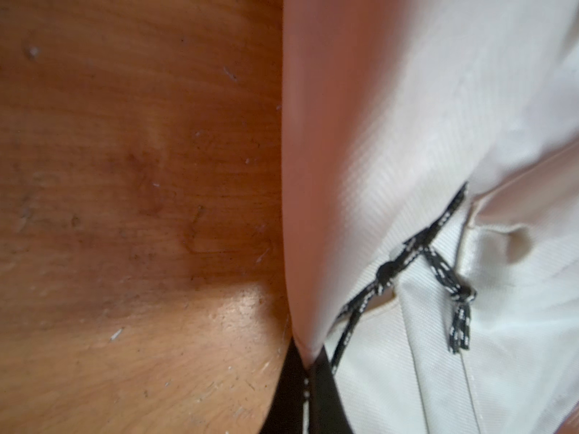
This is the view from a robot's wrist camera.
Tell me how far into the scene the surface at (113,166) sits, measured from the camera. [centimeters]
about 9.6cm

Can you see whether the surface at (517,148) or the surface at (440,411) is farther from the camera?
the surface at (440,411)

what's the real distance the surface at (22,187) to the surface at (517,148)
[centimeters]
about 18.7cm

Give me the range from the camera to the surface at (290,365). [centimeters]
about 7.8cm

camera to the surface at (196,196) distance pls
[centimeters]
about 10.6cm

